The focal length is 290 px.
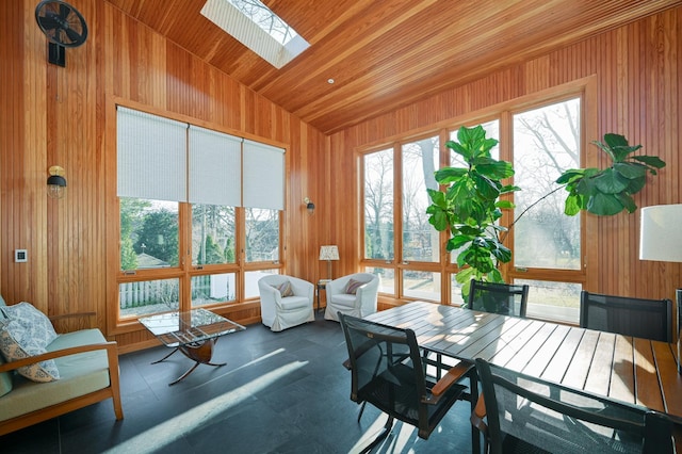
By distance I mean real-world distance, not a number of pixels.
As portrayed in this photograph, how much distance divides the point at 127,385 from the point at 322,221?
3.86 meters

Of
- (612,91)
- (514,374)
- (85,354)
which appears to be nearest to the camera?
(514,374)

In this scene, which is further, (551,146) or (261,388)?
(551,146)

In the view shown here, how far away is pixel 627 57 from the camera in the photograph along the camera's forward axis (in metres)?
2.99

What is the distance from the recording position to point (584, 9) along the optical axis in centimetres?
280

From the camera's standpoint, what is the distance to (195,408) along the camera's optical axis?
2.37 meters

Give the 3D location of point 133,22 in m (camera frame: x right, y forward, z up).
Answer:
(-2.61, 3.66, 2.57)

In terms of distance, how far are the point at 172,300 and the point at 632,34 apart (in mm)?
6158

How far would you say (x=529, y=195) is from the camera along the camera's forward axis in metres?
3.66

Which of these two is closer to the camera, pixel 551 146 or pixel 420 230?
pixel 551 146

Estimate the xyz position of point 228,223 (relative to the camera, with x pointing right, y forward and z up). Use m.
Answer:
(-1.78, 4.61, 0.06)

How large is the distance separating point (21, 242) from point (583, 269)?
236 inches

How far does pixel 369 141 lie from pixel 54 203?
4401mm

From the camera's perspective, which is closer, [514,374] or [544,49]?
[514,374]

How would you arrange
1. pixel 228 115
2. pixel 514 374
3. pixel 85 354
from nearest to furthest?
1. pixel 514 374
2. pixel 85 354
3. pixel 228 115

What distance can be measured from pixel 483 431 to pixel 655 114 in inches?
141

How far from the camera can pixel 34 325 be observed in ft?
8.02

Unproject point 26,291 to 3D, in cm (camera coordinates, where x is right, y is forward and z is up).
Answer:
(-320, 296, -66)

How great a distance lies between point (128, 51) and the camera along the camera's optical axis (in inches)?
142

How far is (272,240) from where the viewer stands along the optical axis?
16.9ft

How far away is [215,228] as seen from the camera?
14.6 ft

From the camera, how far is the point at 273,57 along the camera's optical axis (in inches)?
161

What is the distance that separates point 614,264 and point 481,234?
135 cm
